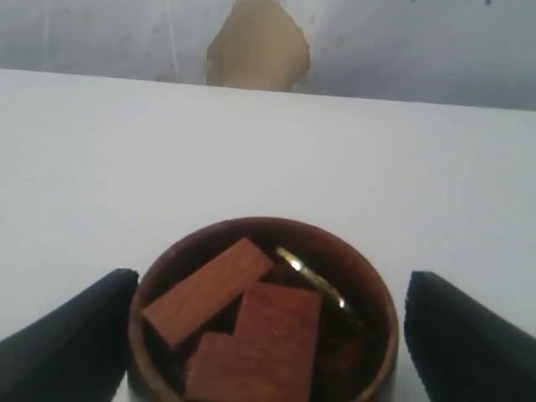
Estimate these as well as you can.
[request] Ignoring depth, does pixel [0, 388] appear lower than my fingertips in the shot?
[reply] yes
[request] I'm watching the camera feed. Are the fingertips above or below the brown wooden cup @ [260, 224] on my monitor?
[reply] below
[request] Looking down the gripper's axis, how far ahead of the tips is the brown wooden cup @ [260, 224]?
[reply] around 1.1 cm
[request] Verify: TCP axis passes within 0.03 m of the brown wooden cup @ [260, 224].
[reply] yes
